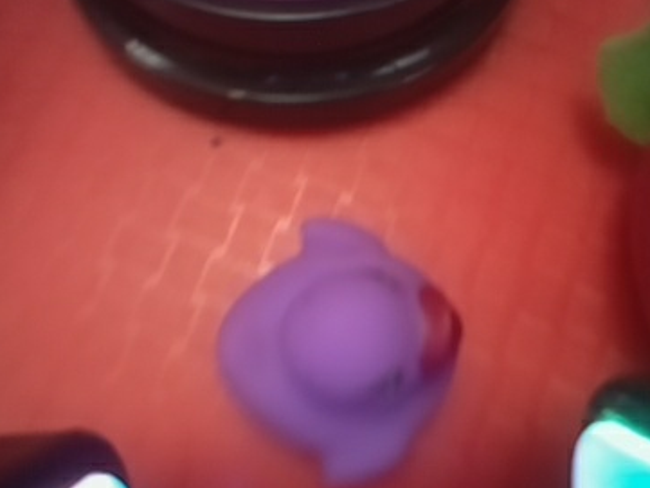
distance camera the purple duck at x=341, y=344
0.074m
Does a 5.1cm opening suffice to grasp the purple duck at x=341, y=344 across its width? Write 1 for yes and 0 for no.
1
